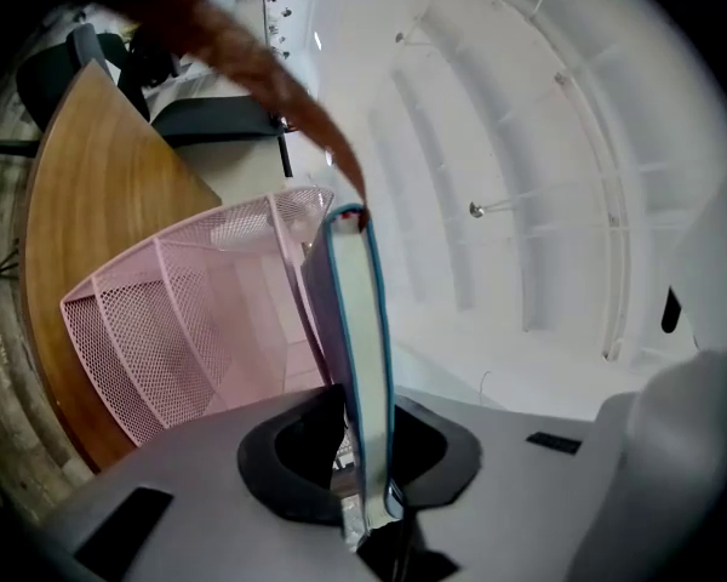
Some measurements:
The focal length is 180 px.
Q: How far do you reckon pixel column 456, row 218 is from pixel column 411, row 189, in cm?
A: 141.4 cm
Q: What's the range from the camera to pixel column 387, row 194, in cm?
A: 444.4 cm
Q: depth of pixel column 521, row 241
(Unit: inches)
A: 75.3 in
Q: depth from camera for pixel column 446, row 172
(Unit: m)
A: 2.814 m
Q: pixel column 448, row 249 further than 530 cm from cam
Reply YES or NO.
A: NO
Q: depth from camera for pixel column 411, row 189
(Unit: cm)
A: 373.6 cm
